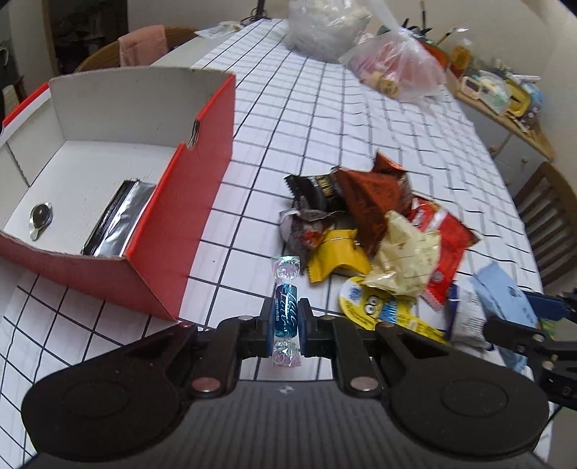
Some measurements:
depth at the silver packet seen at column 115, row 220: 21 centimetres
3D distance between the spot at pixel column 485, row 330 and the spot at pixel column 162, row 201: 22 centimetres
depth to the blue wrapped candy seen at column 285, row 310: 13 centimetres
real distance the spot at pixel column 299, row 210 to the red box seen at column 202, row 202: 8 centimetres
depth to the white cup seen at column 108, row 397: White cup not found
